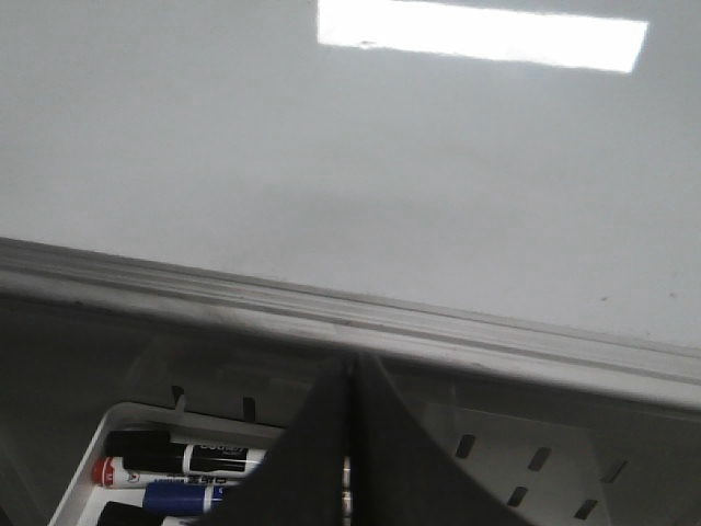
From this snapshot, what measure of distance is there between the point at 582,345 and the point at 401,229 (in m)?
0.071

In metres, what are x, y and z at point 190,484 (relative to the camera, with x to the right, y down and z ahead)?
(-0.084, 0.120, 0.277)

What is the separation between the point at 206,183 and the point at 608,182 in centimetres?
13.8

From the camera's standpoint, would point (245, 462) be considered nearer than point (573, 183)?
No

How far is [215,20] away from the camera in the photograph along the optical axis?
19.4 centimetres

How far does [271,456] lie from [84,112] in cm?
16.5

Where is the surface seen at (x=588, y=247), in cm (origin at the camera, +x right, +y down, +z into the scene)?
(7.7, -0.1, 17.8)

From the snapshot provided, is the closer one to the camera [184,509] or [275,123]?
[275,123]

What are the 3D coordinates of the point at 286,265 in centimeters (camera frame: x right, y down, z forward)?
(-2.4, 0.5, 18.9)

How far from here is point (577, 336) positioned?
7.10 inches

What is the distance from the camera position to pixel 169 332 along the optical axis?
0.199 meters

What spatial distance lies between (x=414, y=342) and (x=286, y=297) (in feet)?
0.154

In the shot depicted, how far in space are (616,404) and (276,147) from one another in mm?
145

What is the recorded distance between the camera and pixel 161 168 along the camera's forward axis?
0.632 ft

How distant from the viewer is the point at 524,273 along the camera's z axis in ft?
0.591

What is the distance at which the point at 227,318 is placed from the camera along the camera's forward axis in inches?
7.34

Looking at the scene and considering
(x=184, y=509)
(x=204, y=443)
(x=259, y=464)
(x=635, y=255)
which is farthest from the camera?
(x=204, y=443)

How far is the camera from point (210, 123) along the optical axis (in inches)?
7.56

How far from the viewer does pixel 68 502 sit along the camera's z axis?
0.879ft

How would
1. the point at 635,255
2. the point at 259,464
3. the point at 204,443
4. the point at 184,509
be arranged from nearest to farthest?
1. the point at 259,464
2. the point at 635,255
3. the point at 184,509
4. the point at 204,443

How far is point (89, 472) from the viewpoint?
0.929 ft

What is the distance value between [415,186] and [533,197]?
4.0 cm

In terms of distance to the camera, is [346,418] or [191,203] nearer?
[346,418]
